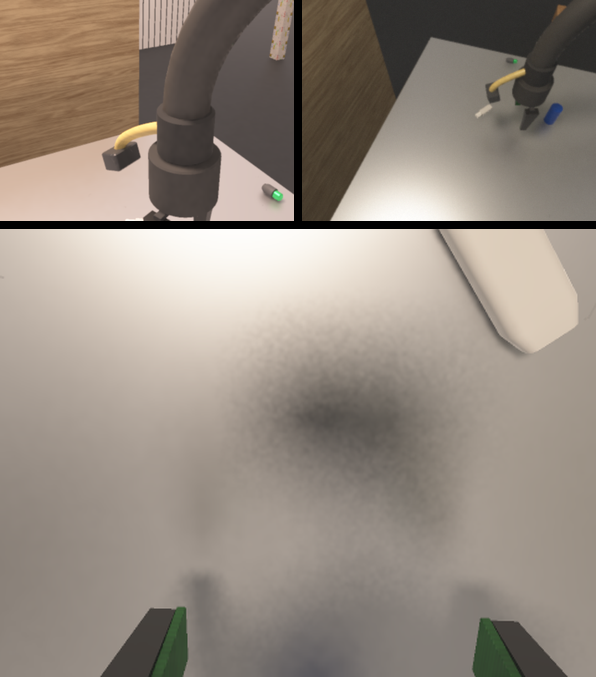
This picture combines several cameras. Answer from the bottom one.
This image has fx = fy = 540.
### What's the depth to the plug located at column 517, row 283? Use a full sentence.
From the lens, the plug located at column 517, row 283 is about 12.3 centimeters away.

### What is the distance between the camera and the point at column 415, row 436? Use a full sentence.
Seen from the camera, the point at column 415, row 436 lies at a depth of 14.7 centimeters.

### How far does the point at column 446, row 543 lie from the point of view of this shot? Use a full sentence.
The estimated depth of the point at column 446, row 543 from the camera is 15.9 centimeters.

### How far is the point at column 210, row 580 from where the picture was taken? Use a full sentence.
As far as I can tell, the point at column 210, row 580 is 16.3 centimeters from the camera.

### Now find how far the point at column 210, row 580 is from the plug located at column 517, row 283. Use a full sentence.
The real-world distance between the plug located at column 517, row 283 and the point at column 210, row 580 is approximately 11.5 centimeters.

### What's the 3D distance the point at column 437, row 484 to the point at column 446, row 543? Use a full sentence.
The distance from the point at column 437, row 484 to the point at column 446, row 543 is 1.9 centimeters.

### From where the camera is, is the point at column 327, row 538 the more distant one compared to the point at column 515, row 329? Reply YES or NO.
YES.

